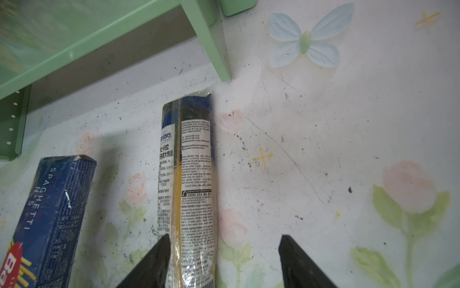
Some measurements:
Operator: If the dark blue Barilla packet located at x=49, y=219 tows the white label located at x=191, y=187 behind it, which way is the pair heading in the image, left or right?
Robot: left
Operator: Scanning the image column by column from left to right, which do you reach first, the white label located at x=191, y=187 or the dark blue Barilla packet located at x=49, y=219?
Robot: the dark blue Barilla packet
